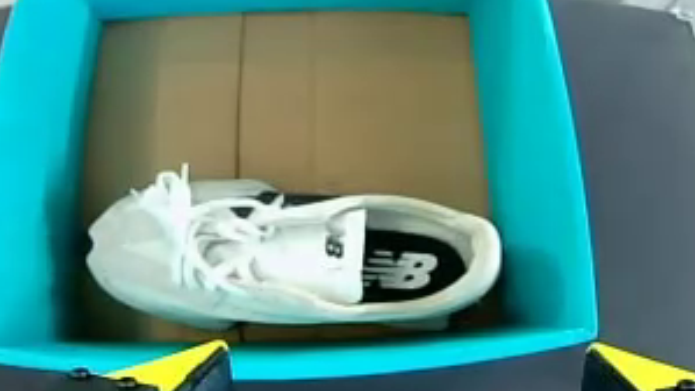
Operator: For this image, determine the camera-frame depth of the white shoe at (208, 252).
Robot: 0.280 m
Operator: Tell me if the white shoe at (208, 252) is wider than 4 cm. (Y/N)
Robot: Y
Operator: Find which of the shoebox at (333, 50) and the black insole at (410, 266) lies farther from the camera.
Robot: the shoebox
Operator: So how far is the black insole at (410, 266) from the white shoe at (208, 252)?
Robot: 0.139 m
